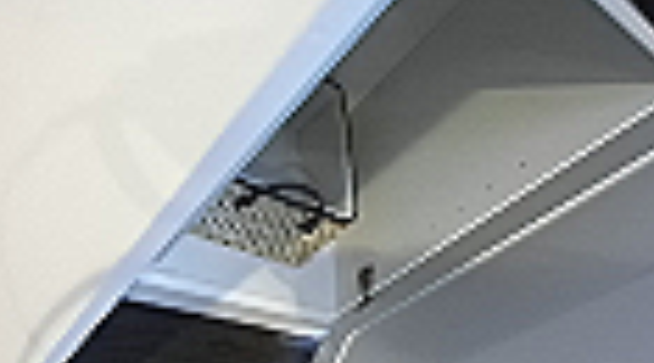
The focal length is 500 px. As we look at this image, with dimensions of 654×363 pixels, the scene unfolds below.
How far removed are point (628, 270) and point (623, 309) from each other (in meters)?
0.05

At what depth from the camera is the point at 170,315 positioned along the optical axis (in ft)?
3.00

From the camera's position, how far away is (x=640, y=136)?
0.60m

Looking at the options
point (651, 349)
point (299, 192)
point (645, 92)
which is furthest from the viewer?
point (299, 192)

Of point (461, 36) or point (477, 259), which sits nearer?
point (477, 259)

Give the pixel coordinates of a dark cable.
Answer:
(349, 147)

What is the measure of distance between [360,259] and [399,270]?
0.13 metres

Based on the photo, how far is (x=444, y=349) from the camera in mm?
602

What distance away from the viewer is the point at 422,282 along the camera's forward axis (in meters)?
0.82

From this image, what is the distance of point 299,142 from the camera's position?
1.20 meters

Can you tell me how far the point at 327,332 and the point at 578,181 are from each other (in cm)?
57.3

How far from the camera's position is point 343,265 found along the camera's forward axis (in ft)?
3.50

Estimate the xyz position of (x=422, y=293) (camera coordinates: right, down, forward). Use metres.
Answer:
(0.148, 0.174, 0.783)

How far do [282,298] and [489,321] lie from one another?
49.4cm

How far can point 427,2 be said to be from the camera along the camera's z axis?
1.04m

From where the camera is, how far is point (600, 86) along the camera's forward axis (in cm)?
70.4

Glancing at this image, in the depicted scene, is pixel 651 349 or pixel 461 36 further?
pixel 461 36

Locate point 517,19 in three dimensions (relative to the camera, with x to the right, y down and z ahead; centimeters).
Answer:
(34.3, -29.3, 88.9)
